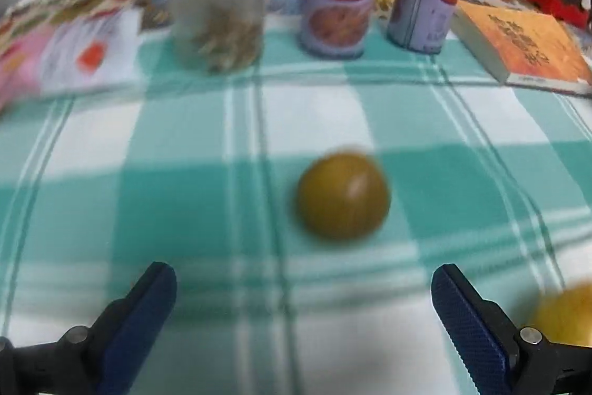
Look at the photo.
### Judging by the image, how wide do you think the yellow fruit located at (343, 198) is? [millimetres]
Around 45 millimetres.

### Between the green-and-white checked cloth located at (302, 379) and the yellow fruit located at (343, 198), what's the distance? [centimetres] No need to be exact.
Around 9 centimetres.

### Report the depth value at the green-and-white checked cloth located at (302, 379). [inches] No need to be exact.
Around 5 inches.

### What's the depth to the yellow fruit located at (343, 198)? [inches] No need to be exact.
Around 6 inches.

